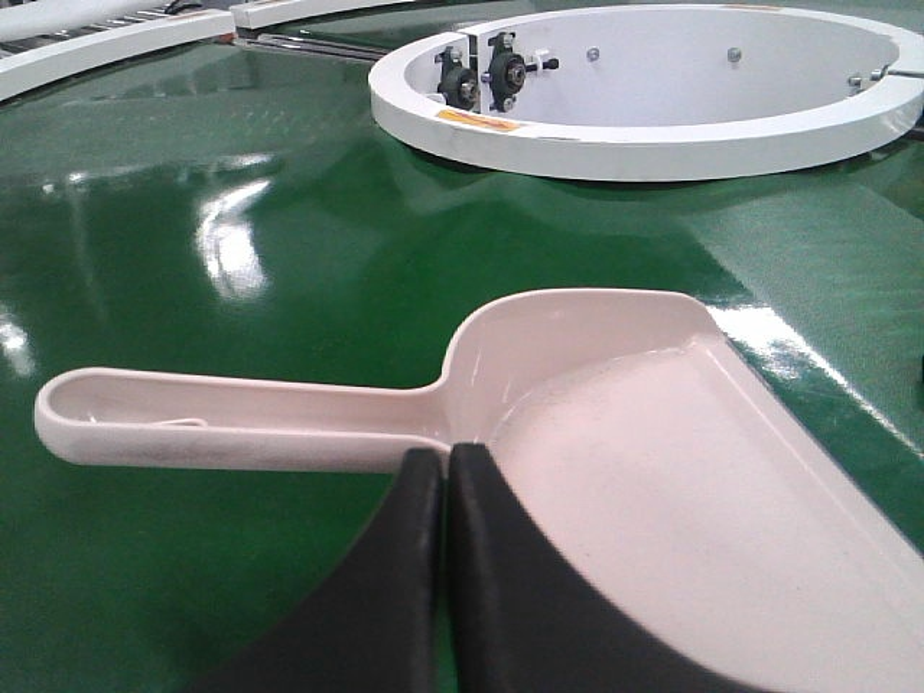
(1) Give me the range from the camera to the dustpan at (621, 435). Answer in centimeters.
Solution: roughly 31.7 centimeters
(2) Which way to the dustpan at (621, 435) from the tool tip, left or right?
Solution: right
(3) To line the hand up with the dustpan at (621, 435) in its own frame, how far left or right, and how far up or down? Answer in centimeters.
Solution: right: 8.3 centimeters and down: 9.3 centimeters
